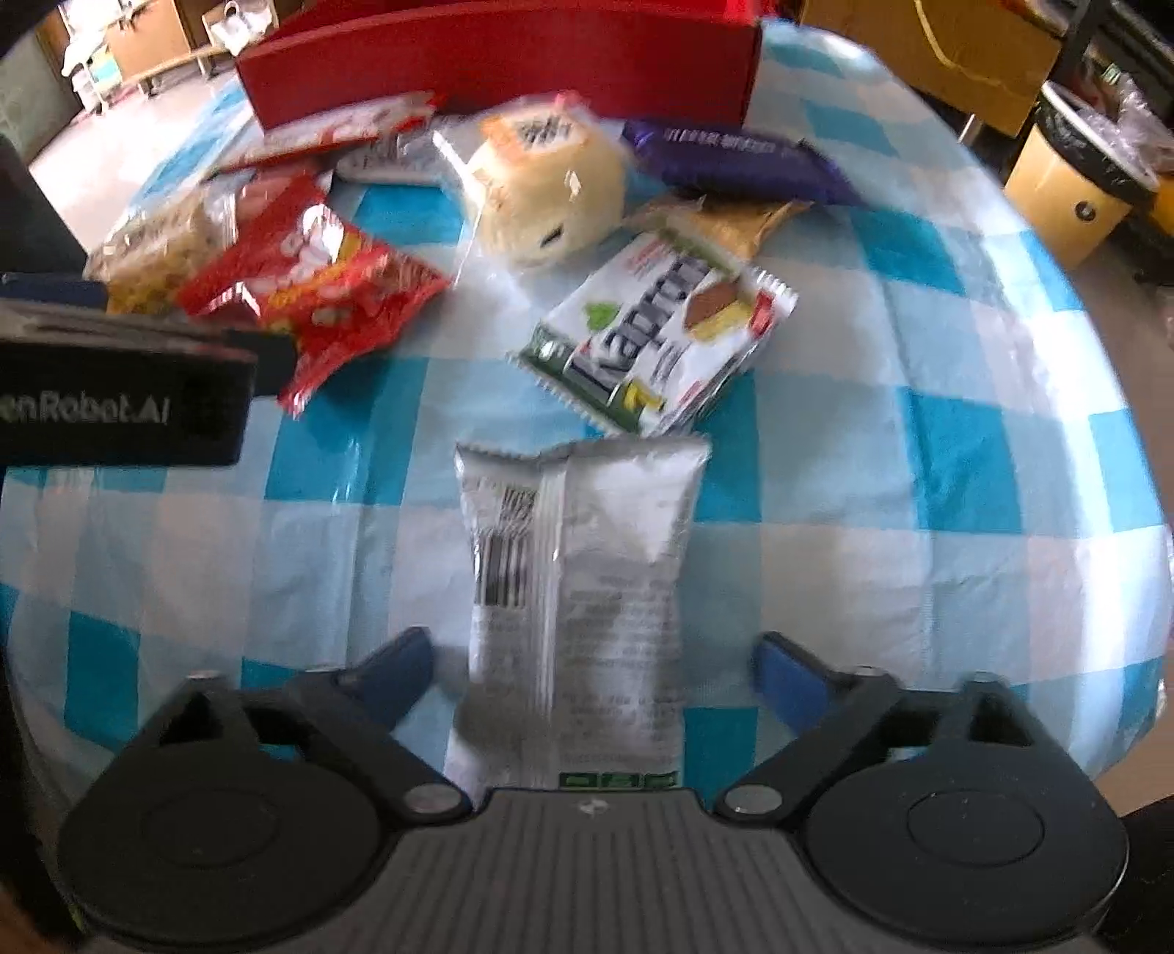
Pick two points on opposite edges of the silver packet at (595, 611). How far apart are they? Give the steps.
Physical size ~ 5.1 cm
Endpoints: (472, 608), (679, 614)
Apparent size = sqrt((679 - 472)**2 + (614 - 608)**2) = 207 px
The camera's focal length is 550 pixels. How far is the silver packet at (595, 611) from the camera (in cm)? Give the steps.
Depth = focal length * physical size / apparent size = 550 * 5.1 / 207 = 13.6 cm
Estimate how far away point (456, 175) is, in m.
0.164
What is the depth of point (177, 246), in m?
0.171
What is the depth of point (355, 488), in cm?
16.4
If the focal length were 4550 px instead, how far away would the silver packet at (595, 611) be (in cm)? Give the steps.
Depth = focal length * physical size / apparent size = 4550 * 5.1 / 207 = 112.1 cm
